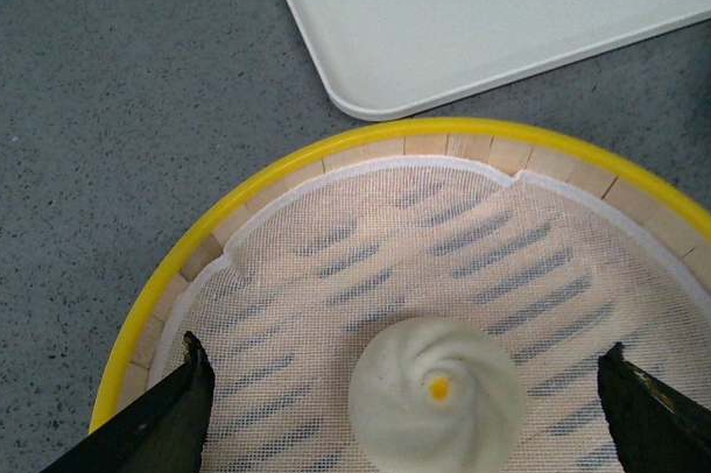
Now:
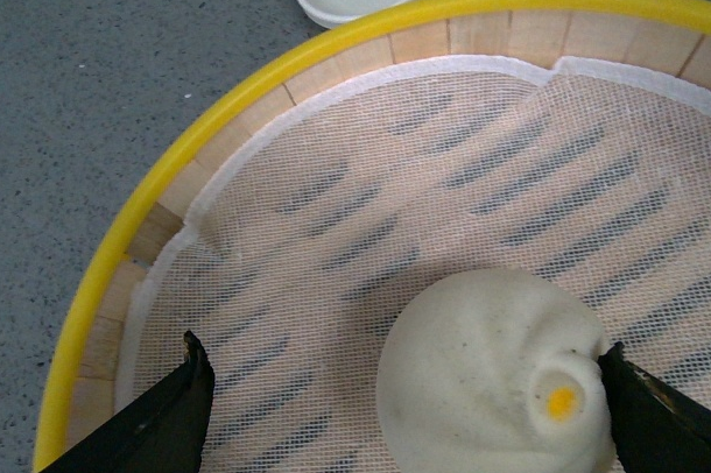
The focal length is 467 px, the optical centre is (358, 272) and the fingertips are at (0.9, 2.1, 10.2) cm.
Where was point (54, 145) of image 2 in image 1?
[91, 166]
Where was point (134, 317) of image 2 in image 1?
[172, 321]
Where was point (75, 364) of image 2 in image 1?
[130, 350]
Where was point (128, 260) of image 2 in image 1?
[180, 274]
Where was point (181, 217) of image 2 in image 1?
[222, 246]
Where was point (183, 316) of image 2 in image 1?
[207, 326]
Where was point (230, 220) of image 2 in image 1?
[255, 254]
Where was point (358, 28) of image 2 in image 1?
[384, 129]
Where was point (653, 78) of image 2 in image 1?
[581, 194]
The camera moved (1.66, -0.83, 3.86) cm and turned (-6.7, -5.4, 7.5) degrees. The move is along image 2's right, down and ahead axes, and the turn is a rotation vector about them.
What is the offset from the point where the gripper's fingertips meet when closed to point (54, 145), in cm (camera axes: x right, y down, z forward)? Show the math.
In image 1: (91, 166)
Lens distortion: small
Corrected for the turn = (91, 166) rotated by (6.7, 5.4, -7.5) degrees = (125, 146)
Shift in x = 125 - 54 = 71 px
Pixels from centre = 125 - 358 = -233 px
Depth = (focal length * move right - pixels from centre * move ahead) / shift = (467 * 1.66 - (-233) * 3.86) / 71 = (775.22 - (-899.38)) / 71 = 1674.6 / 71 = 23.6 cm
Right of the camera: about -15.6 cm
Down from the camera: about -6.5 cm
Offset = (right, down, depth) - fingertips = (-15.6, -6.5, 23.6) - (0.9, 2.1, 10.2) = (-16.5, -8.6, 13.4) cm
Would the fingertips close on that exact spot? no
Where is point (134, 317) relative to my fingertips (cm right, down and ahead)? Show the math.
In image 1: (172, 321)
Lens distortion: small
Corrected for the turn = (172, 321) rotated by (6.7, 5.4, -7.5) degrees = (227, 286)
Shift in x = 227 - 134 = 93 px
Pixels from centre = 227 - 358 = -131 px
Depth = (focal length * move right - pixels from centre * move ahead) / shift = (467 * 1.66 - (-131) * 3.86) / 93 = (775.22 - (-505.66)) / 93 = 1280.88 / 93 = 13.8 cm
Right of the camera = (x - centre x) * depth / focal length = (134 - 358) * 13.8 / 467 = -6.6 cm
Down from the camera = (y - centre y) * depth / focal length = (317 - 272) * 13.8 / 467 = 1.3 cm
Offset = (right, down, depth) - fingertips = (-6.6, 1.3, 13.8) - (0.9, 2.1, 10.2) = (-7.5, -0.8, 3.6) cm
Would the fingertips close on that exact spot? no
